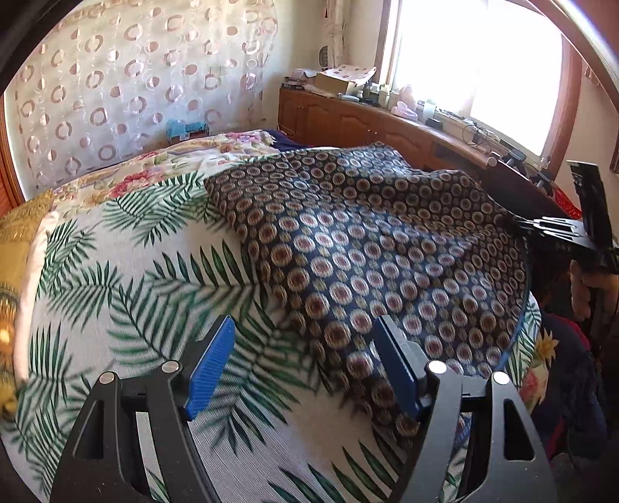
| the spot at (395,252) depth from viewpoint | 20.1 cm |
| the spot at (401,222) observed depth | 23.7 cm |
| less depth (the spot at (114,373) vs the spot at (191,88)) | The spot at (114,373) |
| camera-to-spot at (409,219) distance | 24.4 cm |
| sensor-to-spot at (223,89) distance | 146.1 cm |
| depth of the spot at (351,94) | 138.0 cm |
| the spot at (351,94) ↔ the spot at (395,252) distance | 168.5 cm |
